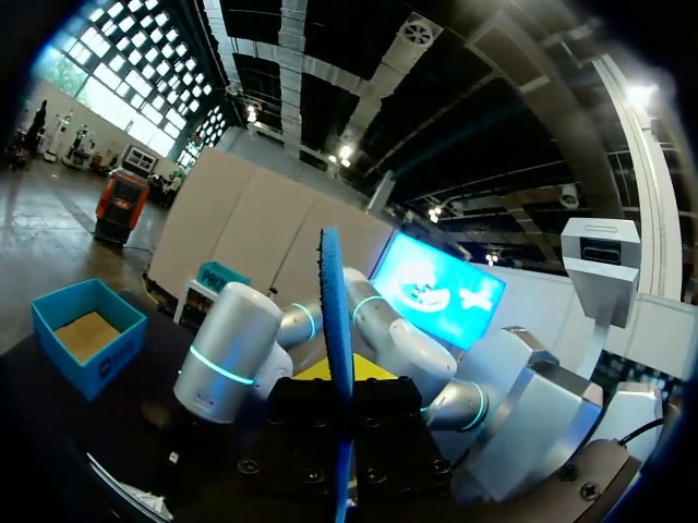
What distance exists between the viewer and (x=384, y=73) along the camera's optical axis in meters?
3.183

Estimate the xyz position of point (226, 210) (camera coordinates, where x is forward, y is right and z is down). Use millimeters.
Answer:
(2116, -1257, -584)

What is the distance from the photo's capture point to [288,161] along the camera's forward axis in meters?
7.386

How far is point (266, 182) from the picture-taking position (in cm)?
214.2

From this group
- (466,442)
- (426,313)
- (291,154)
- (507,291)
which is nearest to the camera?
(466,442)

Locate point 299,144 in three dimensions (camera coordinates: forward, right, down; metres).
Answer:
(7.014, -1.645, -4.217)

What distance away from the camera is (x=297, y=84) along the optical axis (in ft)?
14.514

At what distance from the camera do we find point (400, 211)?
25.822 feet

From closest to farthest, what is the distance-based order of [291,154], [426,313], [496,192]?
[426,313] → [496,192] → [291,154]

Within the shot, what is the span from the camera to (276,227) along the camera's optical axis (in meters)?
2.151

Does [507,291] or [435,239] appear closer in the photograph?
[507,291]

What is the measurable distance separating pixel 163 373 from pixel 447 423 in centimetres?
84.1

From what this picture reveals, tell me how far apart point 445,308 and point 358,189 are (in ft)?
21.775

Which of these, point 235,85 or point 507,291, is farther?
point 235,85

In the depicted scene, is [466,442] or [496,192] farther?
[496,192]

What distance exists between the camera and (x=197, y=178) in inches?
80.92

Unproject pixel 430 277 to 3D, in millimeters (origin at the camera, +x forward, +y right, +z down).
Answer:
(1803, 679, 85)

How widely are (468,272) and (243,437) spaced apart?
1820 mm

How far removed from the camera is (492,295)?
1.590 meters

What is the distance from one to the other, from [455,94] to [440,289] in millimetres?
3904

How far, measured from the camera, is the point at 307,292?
2.172 m

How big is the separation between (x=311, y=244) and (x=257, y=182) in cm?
87.6

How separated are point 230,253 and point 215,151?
120.7 centimetres
